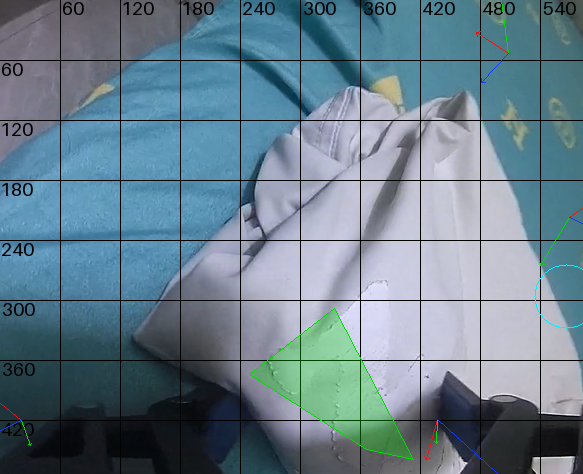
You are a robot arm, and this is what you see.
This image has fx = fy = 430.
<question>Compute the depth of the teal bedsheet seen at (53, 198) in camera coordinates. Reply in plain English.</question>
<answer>The teal bedsheet seen at (53, 198) has a depth from the camera of 0.154 m.</answer>
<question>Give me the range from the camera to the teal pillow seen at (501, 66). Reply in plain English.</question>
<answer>The camera is separated from the teal pillow seen at (501, 66) by 0.403 m.</answer>
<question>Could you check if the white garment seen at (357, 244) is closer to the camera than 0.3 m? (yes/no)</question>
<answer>Yes.</answer>
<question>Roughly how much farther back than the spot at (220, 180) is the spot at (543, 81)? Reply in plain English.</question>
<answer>The distance from the camera to the spot at (543, 81) exceeds that to the spot at (220, 180) by 0.301 m.</answer>
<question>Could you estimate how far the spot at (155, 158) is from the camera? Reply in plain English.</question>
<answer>As far as I can tell, the spot at (155, 158) is 0.179 m from the camera.</answer>
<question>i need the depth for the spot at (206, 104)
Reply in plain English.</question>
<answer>The spot at (206, 104) appears at a camera distance of 0.202 m.</answer>
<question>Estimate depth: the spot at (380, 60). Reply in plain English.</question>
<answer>Along the camera's viewing axis, the spot at (380, 60) is 0.253 m out.</answer>
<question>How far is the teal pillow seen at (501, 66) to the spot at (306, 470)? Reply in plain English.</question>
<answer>Going straight from the teal pillow seen at (501, 66) to the spot at (306, 470) covers 0.447 m.</answer>
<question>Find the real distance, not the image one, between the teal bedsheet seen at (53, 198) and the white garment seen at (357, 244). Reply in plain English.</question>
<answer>From the teal bedsheet seen at (53, 198) to the white garment seen at (357, 244) it is 0.121 m.</answer>
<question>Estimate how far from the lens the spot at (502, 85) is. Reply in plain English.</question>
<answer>As far as I can tell, the spot at (502, 85) is 0.387 m from the camera.</answer>
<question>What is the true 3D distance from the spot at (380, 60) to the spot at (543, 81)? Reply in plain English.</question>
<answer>Measured point to point, the spot at (380, 60) and the spot at (543, 81) are 0.387 m apart.</answer>
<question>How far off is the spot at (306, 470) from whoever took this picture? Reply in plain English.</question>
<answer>Along the camera's viewing axis, the spot at (306, 470) is 0.118 m out.</answer>
